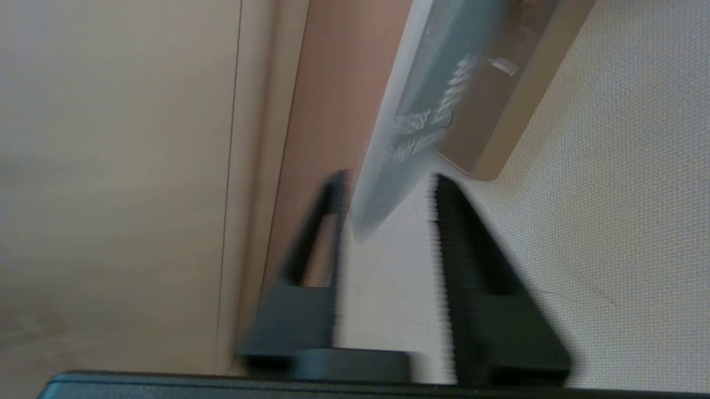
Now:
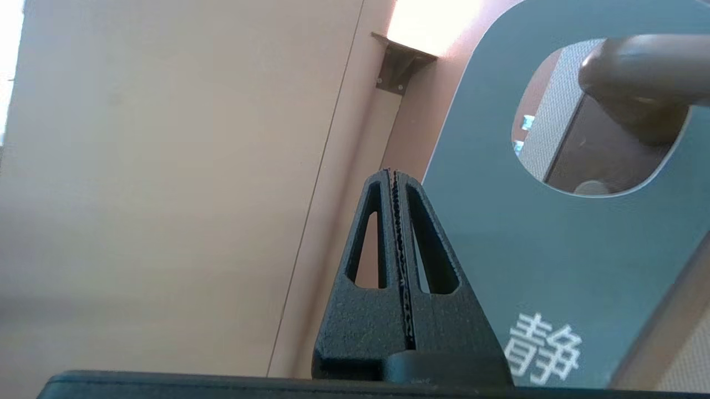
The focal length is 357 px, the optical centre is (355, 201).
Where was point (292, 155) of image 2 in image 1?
out of view
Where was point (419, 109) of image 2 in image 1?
out of view
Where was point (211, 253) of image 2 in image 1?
[136, 110]
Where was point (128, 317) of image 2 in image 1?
[62, 186]
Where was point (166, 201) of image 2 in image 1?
[64, 49]
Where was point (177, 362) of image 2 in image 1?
[129, 226]
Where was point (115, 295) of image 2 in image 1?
[38, 163]
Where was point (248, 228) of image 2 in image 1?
[171, 78]
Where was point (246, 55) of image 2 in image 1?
out of view
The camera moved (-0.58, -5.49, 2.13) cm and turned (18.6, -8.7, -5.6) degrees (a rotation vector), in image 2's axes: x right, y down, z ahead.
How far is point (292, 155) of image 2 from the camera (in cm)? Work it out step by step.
In image 1: out of view, so can't triangulate
Depth ≈ 46.7 cm
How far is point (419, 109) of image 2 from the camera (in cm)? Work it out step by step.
In image 1: out of view, so can't triangulate
Depth ≈ 49.1 cm
